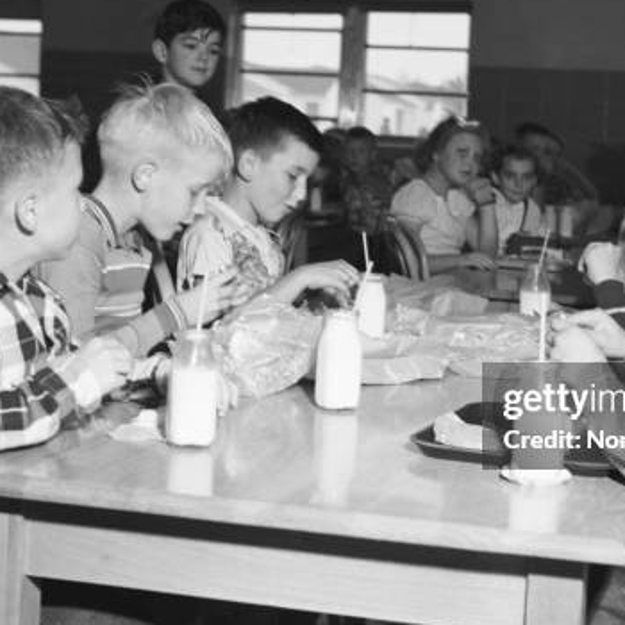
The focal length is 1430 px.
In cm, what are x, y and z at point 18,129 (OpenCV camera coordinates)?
(-38, -24, 187)

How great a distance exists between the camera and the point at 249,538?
59.1 inches

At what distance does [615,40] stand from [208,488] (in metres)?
8.75

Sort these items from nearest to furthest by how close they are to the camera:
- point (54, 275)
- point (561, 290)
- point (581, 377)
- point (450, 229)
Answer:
point (581, 377) < point (54, 275) < point (561, 290) < point (450, 229)

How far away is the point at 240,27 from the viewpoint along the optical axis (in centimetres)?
1071

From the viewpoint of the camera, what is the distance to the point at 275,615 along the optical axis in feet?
7.64

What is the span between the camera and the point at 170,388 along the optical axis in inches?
66.9

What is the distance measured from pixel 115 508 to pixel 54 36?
9.89 m

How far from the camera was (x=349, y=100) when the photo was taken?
34.7 feet

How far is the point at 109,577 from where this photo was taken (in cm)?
155

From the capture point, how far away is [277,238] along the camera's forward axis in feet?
10.5

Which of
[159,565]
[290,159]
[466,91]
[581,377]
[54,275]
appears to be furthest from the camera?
[466,91]

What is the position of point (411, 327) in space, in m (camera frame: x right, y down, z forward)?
(0.19, 0.03, 2.77)

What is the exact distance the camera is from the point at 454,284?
408 centimetres

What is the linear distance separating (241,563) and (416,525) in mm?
208

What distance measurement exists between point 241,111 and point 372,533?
1774 millimetres

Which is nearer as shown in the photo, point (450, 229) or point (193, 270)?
point (193, 270)

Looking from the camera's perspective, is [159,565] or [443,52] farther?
[443,52]

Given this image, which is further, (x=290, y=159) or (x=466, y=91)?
(x=466, y=91)

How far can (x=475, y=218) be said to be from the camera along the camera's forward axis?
6066 millimetres

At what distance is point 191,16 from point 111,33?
7.33m

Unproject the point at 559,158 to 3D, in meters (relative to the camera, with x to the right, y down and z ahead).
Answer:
(1.39, -0.87, 7.98)

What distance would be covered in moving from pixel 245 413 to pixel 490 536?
62 centimetres
